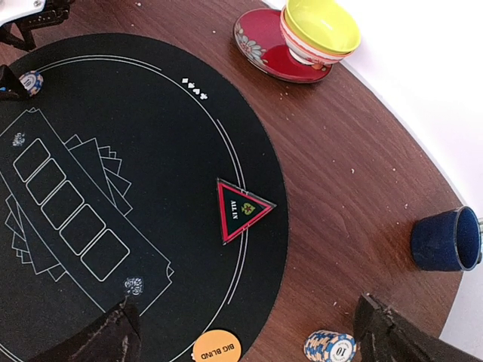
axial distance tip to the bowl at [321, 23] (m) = 0.322
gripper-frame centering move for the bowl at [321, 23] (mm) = 109 to the right, 171 up
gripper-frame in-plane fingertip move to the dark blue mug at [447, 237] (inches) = 10.0 to the right, 3.2 down
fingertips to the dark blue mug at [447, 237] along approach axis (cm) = 13.6
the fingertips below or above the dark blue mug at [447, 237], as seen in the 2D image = below
